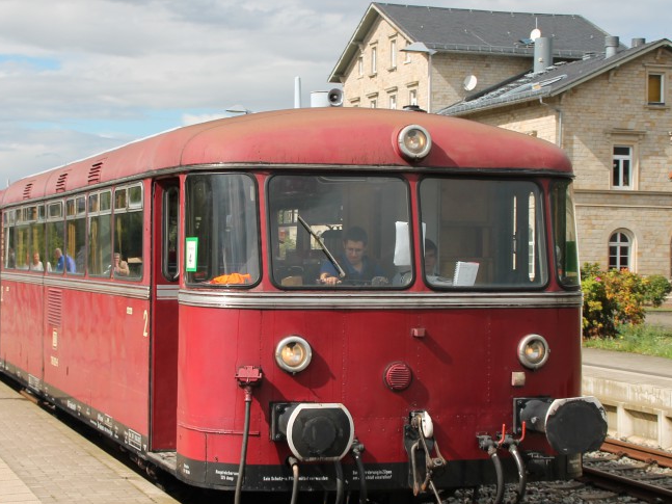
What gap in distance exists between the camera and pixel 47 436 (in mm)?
11658

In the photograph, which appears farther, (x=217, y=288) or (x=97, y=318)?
(x=97, y=318)

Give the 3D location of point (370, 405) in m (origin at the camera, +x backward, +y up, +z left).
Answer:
(-7.31, -0.95, -0.21)

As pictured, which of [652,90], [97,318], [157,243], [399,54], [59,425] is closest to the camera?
[157,243]

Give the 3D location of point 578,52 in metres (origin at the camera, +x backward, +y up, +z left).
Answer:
(-57.05, 9.57, -11.59)

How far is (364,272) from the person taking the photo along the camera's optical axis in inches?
292

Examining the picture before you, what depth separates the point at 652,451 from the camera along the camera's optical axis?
1236 cm

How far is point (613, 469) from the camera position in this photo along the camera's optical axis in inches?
463

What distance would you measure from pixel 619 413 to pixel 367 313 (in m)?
7.76

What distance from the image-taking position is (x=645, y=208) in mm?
45799

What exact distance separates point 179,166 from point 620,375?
35.7 ft

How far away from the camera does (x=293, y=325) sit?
23.7ft

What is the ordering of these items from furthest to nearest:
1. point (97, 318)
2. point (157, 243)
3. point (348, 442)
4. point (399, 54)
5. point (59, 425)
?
1. point (399, 54)
2. point (59, 425)
3. point (97, 318)
4. point (157, 243)
5. point (348, 442)

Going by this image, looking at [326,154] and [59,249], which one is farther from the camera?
[59,249]

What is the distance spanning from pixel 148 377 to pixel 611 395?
7.43 m

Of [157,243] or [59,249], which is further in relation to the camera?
[59,249]

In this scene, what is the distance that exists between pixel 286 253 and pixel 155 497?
99.2 inches

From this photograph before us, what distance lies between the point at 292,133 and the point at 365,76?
53.1 m

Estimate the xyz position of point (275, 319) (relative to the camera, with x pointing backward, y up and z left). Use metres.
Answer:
(-7.21, -0.41, 0.37)

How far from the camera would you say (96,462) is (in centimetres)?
1013

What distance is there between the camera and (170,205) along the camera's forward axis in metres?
8.35

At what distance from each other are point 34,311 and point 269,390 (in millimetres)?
6810

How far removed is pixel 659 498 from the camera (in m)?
10.1
